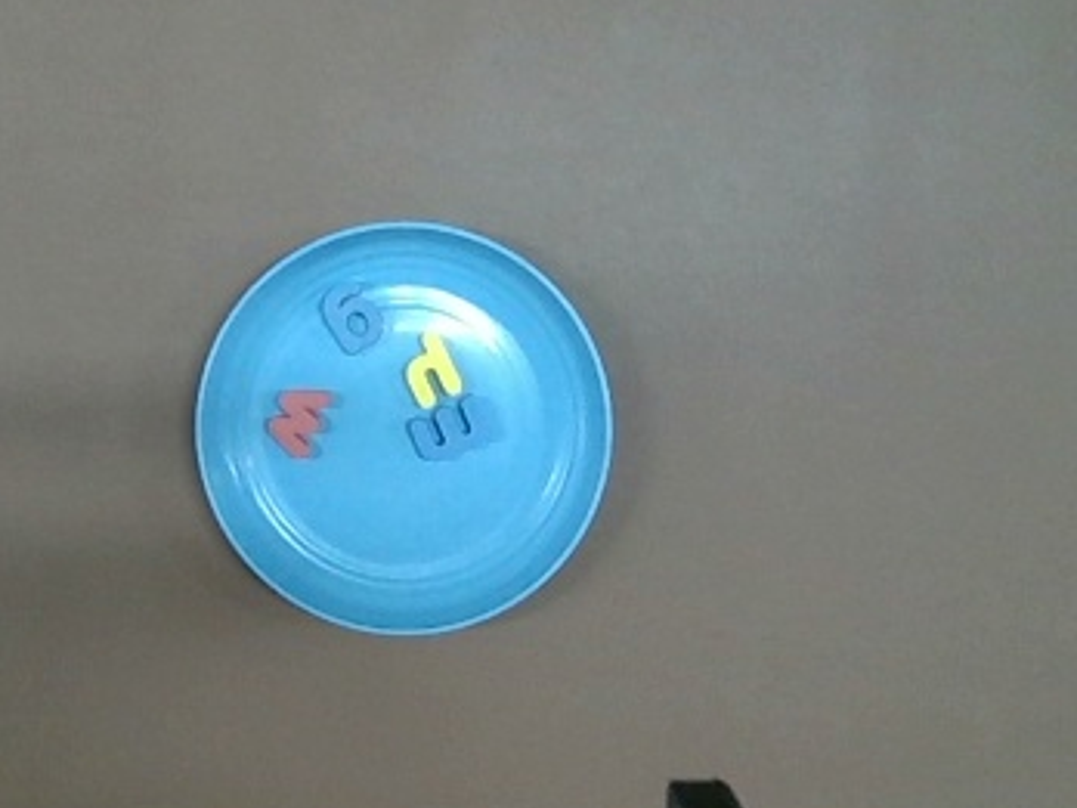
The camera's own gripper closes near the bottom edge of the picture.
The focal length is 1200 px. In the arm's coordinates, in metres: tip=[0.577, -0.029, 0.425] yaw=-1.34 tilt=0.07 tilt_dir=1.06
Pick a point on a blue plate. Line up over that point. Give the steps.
Blue plate: pixel (406, 391)
Going straight down, the gripper lands at: (409, 424)
Gap right in the picture: about 0.000 m
Gap up in the picture: about 0.016 m
Picture right, in the arm's axes = (cos(yaw), sin(yaw)) = (cos(-1.34), sin(-1.34)) = (0.229, -0.973)
Picture up, in the arm's axes = (-sin(yaw), cos(yaw)) = (0.973, 0.229)
Move = gap right * picture right + gap up * picture up = 0.000 * (0.229, -0.973) + 0.016 * (0.973, 0.229) = (0.016, 0.004) m
Target = tip + move = (0.577, -0.029) + (0.016, 0.004) = (0.593, -0.025) m
Length of the move = sqrt(0.016^2 + 0.004^2) = 0.016 m
Already lined up (within 0.02 m)? 0.016 < 0.02, so yes
